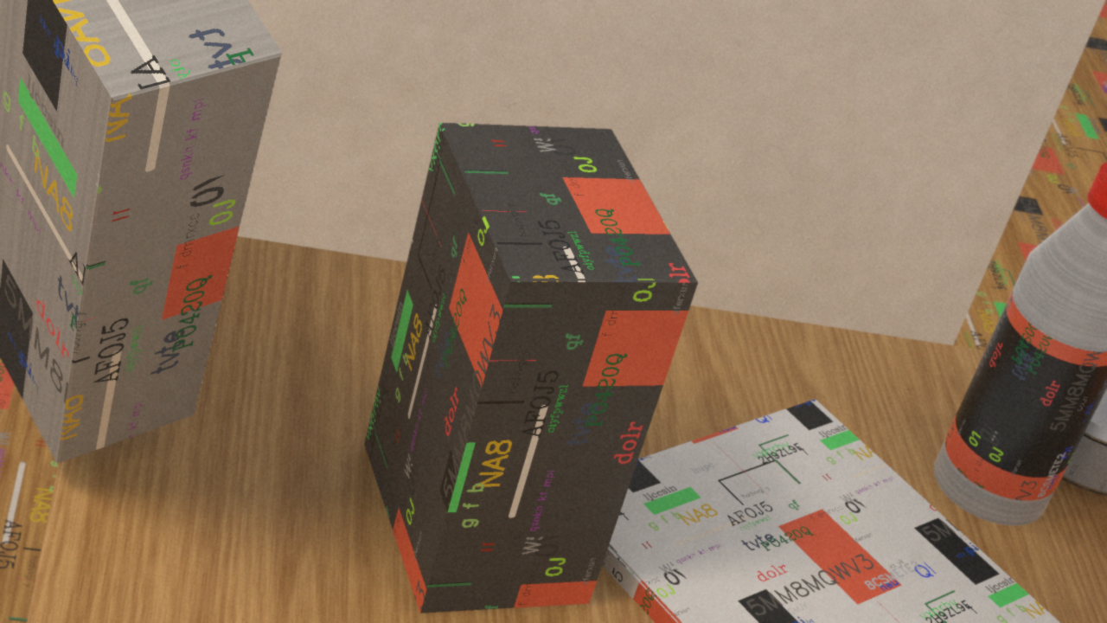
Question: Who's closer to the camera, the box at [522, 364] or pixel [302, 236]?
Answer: the box at [522, 364]

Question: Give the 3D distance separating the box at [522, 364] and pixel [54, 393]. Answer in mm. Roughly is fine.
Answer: 175 mm

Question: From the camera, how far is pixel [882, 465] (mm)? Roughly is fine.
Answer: 876 mm

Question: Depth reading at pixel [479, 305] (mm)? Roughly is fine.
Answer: 691 mm

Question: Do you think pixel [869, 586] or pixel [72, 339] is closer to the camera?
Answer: pixel [72, 339]

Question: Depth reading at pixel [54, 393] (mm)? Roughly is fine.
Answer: 727 mm

